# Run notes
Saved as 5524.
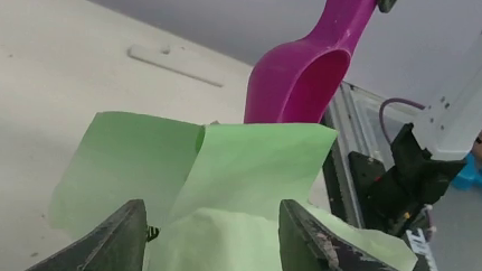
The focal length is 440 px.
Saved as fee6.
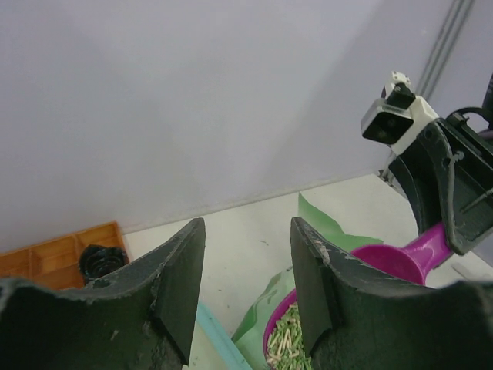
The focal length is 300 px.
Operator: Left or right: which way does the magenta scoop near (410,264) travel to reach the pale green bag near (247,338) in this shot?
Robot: left
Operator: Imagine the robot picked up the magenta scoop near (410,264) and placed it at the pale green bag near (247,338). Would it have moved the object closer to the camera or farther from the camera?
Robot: farther
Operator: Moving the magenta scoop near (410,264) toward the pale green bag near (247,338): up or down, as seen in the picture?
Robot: down
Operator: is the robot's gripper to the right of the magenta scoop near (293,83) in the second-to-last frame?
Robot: no
